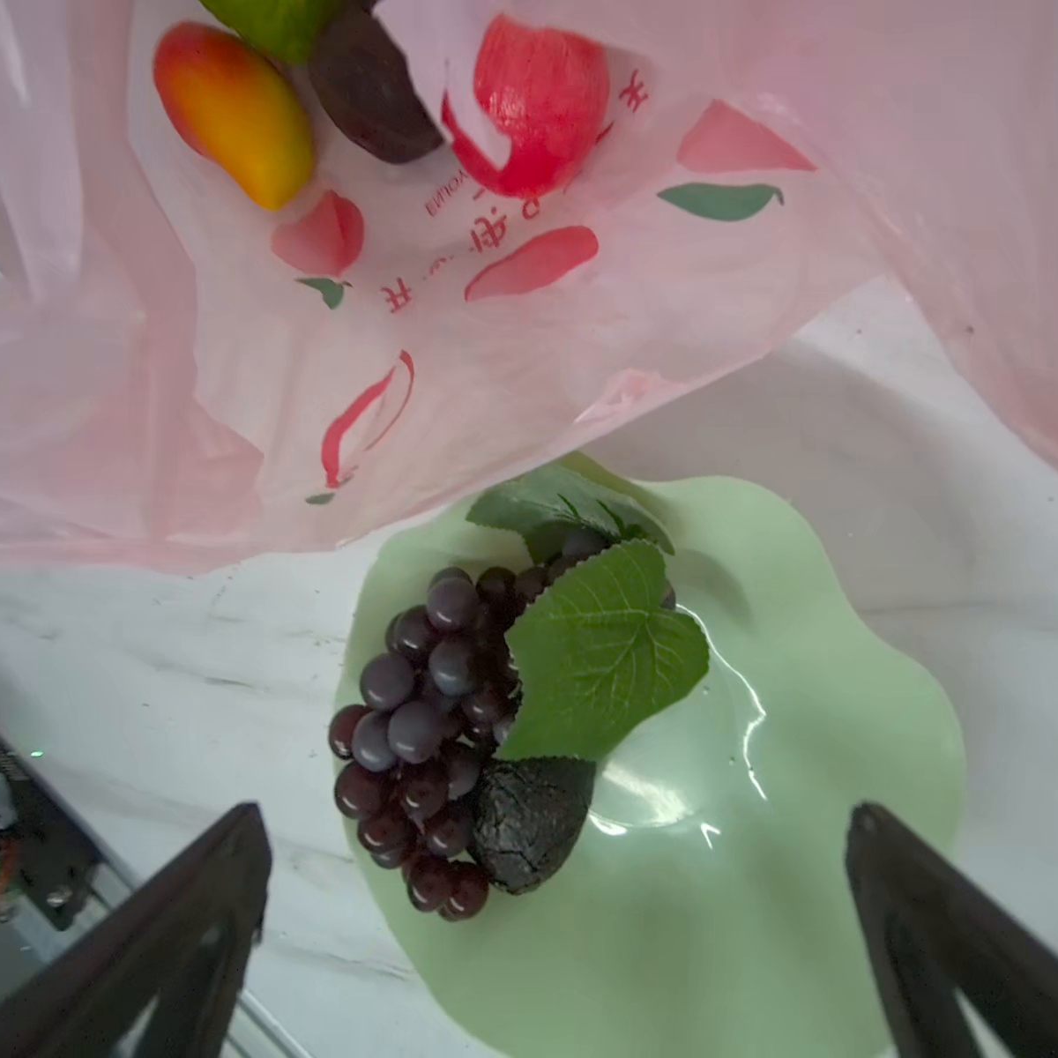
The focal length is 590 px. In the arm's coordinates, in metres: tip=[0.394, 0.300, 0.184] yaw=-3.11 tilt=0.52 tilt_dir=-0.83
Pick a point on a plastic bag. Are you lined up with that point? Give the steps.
Plastic bag: pixel (554, 301)
Going straight down, the gripper lands at: (660, 636)
Error right in the picture ≈ -0.056 m
Error up in the picture ≈ 0.118 m
Picture right, in the arm's axes = (cos(yaw), sin(yaw)) = (cos(-3.11), sin(-3.11)) = (-1.000, -0.032)
Picture up, in the arm's axes = (-sin(yaw), cos(yaw)) = (0.032, -1.000)
Move = error right × picture right + error up × picture up = -0.056 × (-1.000, -0.032) + 0.118 × (0.032, -1.000) = (0.060, -0.116) m
Goal = tip + move = (0.394, 0.300) + (0.060, -0.116) = (0.454, 0.184) m
Length of the move = √(0.060² + (-0.116)²) = 0.131 m
Lined up (within 0.02 m)? 0.131 ≥ 0.02, so no
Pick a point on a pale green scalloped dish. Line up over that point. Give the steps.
Pale green scalloped dish: pixel (783, 826)
Going straight down, the gripper lands at: (660, 636)
Error right in the picture ≈ 0.042 m
Error up in the picture ≈ -0.089 m
Picture right, in the arm's axes = (cos(yaw), sin(yaw)) = (cos(-3.11), sin(-3.11)) = (-1.000, -0.032)
Picture up, in the arm's axes = (-sin(yaw), cos(yaw)) = (0.032, -1.000)
Move = error right × picture right + error up × picture up = 0.042 × (-1.000, -0.032) + (-0.089) × (0.032, -1.000) = (-0.045, 0.088) m
Goal = tip + move = (0.394, 0.300) + (-0.045, 0.088) = (0.349, 0.388) m
Length of the move = √((-0.045)² + 0.088²) = 0.099 m
Already lined up (within 0.02 m)? 0.099 ≥ 0.02, so no
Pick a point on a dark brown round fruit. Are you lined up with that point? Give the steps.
Dark brown round fruit: pixel (532, 822)
Going straight down, the gripper lands at: (660, 636)
Error right in the picture ≈ -0.049 m
Error up in the picture ≈ -0.074 m
Picture right, in the arm's axes = (cos(yaw), sin(yaw)) = (cos(-3.11), sin(-3.11)) = (-1.000, -0.032)
Picture up, in the arm's axes = (-sin(yaw), cos(yaw)) = (0.032, -1.000)
Move = error right × picture right + error up × picture up = -0.049 × (-1.000, -0.032) + (-0.074) × (0.032, -1.000) = (0.047, 0.076) m
Goal = tip + move = (0.394, 0.300) + (0.047, 0.076) = (0.441, 0.376) m
Length of the move = √(0.047² + 0.076²) = 0.089 m
Lined up (within 0.02 m)? 0.089 ≥ 0.02, so no
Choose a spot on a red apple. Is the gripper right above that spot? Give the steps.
Red apple: pixel (532, 108)
Going straight down, the gripper lands at: (660, 636)
Error right in the picture ≈ -0.044 m
Error up in the picture ≈ 0.164 m
Picture right, in the arm's axes = (cos(yaw), sin(yaw)) = (cos(-3.11), sin(-3.11)) = (-1.000, -0.032)
Picture up, in the arm's axes = (-sin(yaw), cos(yaw)) = (0.032, -1.000)
Move = error right × picture right + error up × picture up = -0.044 × (-1.000, -0.032) + 0.164 × (0.032, -1.000) = (0.049, -0.163) m
Goal = tip + move = (0.394, 0.300) + (0.049, -0.163) = (0.443, 0.137) m
Length of the move = √(0.049² + (-0.163)²) = 0.170 m
Lined up (within 0.02 m)? 0.170 ≥ 0.02, so no
